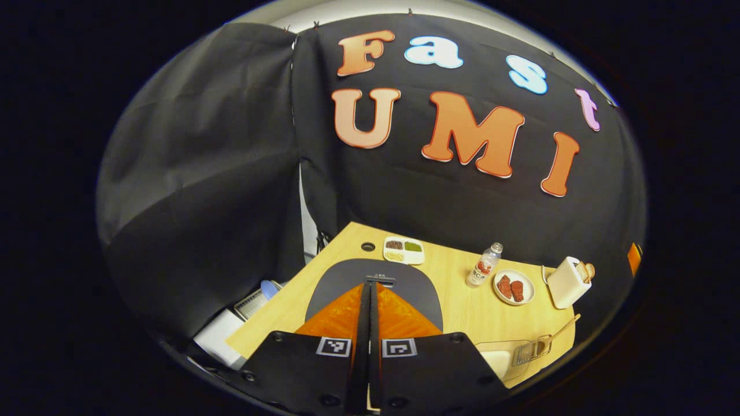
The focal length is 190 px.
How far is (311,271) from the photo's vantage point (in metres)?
0.598

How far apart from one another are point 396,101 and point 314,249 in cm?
131.6

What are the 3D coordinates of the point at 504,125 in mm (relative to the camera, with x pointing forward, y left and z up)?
(473, -496, 347)

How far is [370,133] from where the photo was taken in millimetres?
762

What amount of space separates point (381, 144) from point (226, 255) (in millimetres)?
930

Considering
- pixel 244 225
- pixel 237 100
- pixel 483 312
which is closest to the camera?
pixel 483 312

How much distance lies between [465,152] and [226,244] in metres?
1.100

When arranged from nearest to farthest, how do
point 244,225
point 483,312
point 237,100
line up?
1. point 483,312
2. point 237,100
3. point 244,225

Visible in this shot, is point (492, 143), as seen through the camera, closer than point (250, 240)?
Yes

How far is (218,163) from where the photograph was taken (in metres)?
0.508

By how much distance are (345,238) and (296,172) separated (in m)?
0.557

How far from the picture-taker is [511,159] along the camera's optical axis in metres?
0.520

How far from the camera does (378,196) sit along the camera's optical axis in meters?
0.882

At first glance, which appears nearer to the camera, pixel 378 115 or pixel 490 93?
pixel 490 93

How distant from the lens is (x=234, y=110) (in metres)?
0.503

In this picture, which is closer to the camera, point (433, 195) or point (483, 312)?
point (483, 312)

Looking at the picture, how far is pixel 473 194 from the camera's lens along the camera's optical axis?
65.2cm

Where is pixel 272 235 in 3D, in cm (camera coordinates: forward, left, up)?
(98.3, 58.2, -17.9)

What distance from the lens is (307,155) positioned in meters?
1.009

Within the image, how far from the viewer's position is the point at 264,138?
2.370 ft

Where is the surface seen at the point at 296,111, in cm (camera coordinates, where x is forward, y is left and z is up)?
(85.5, 41.3, 62.8)

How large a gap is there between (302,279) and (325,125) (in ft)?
2.778

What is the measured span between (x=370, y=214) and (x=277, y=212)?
1.762ft
